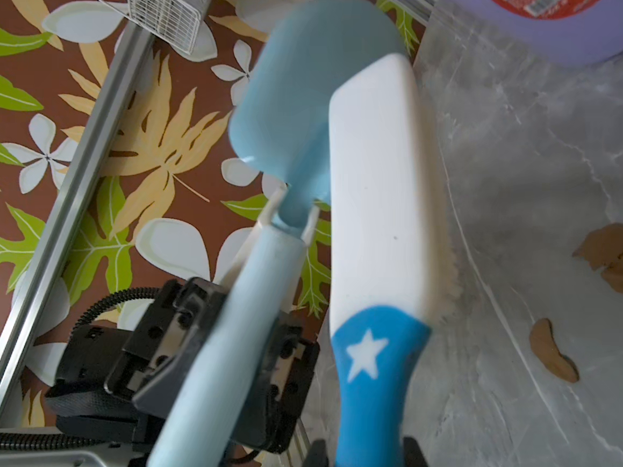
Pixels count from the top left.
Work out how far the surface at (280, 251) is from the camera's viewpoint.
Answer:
That's 14.2 cm.
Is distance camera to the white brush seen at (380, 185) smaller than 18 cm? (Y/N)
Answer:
Y
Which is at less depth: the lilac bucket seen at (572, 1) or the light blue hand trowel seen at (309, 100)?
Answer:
Should be the light blue hand trowel.
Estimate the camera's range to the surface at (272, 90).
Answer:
The depth is 13.9 cm.
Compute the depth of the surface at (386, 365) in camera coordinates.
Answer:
The surface at (386, 365) sits about 8.4 cm away.
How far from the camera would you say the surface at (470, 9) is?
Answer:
It's 24.3 cm away.
